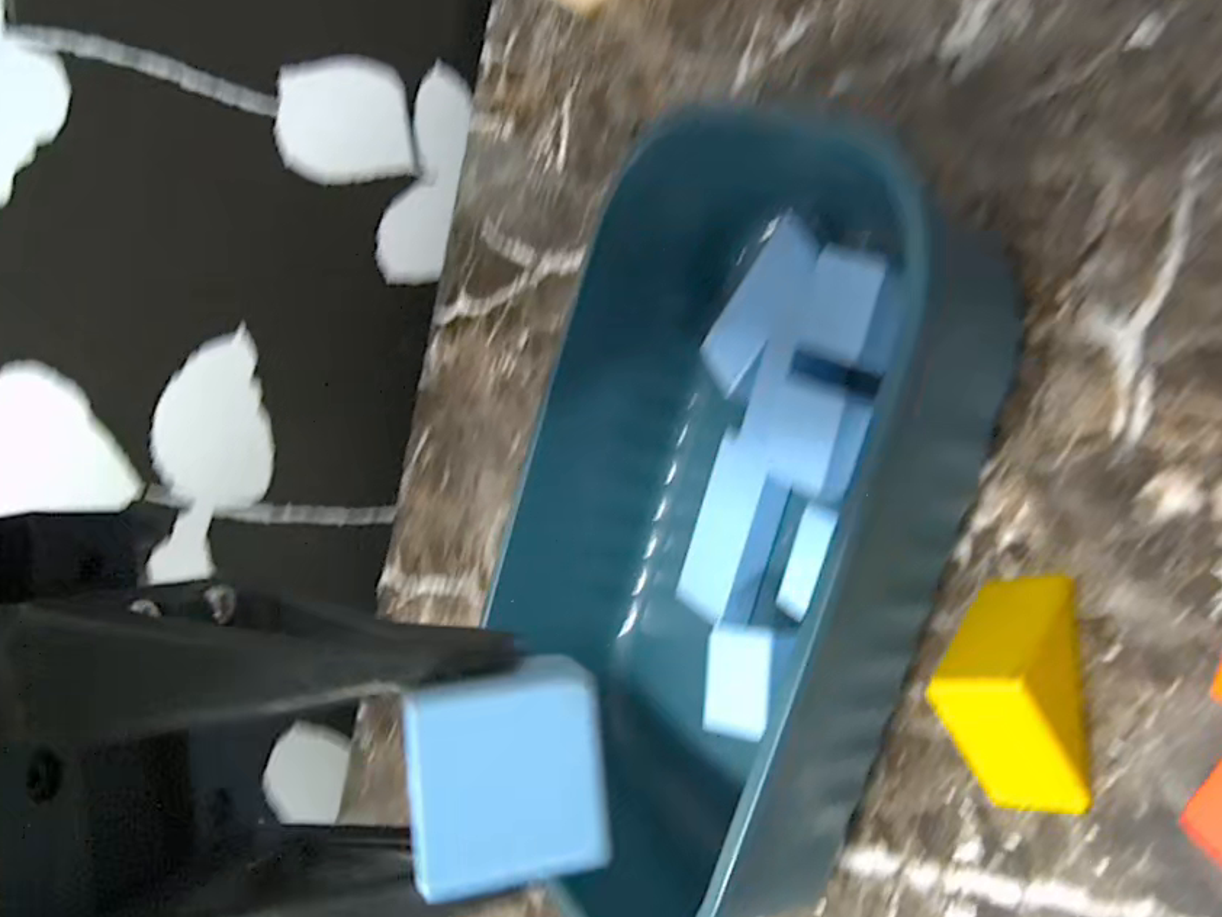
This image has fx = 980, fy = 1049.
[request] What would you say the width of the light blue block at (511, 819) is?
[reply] Roughly 3.2 centimetres.
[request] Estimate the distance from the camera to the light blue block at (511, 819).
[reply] About 15.9 centimetres from the camera.
